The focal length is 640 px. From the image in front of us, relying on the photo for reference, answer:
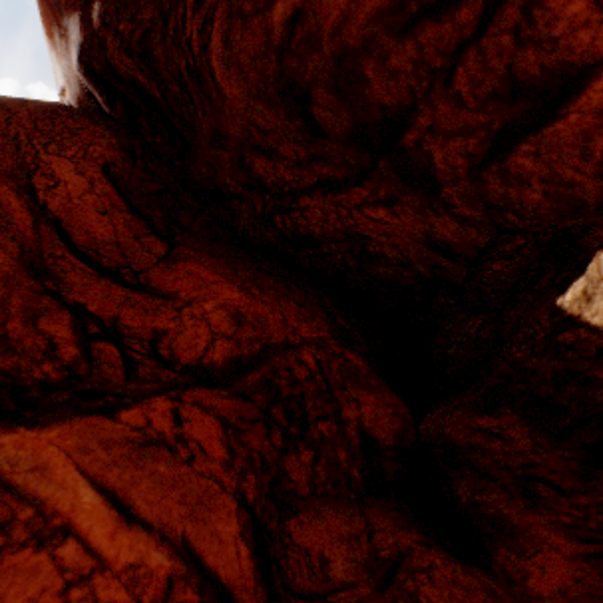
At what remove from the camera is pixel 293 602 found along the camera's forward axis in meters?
6.15

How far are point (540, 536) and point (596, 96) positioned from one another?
4.85 m

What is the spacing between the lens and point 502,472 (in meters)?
7.04

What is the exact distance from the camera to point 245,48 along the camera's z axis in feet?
31.0

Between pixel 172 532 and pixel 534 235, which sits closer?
pixel 172 532

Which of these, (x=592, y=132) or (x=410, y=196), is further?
(x=410, y=196)

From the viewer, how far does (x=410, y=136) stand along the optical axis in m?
8.68

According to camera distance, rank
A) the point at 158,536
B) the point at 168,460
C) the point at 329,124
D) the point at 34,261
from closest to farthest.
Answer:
the point at 158,536, the point at 168,460, the point at 34,261, the point at 329,124

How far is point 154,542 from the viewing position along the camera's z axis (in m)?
5.91

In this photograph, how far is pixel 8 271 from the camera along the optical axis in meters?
8.07

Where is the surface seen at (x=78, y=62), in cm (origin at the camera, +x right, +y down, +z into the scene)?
(-437, -470, 1187)

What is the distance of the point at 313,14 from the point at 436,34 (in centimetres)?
186

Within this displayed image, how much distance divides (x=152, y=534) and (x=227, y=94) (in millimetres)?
6888

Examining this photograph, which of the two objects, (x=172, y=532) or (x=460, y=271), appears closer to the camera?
(x=172, y=532)

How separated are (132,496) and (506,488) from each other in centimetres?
370

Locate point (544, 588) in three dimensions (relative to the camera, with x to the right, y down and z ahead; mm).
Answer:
(1979, 2305, 5588)

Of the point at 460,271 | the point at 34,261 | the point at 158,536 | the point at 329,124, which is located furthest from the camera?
the point at 460,271

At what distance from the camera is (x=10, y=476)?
5772 mm

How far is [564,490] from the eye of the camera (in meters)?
6.38

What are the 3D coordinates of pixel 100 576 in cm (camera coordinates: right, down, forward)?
(-166, 221, 548)

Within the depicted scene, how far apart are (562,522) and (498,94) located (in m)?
4.85

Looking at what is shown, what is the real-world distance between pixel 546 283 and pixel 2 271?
6.77m

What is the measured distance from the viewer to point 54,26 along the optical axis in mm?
12561
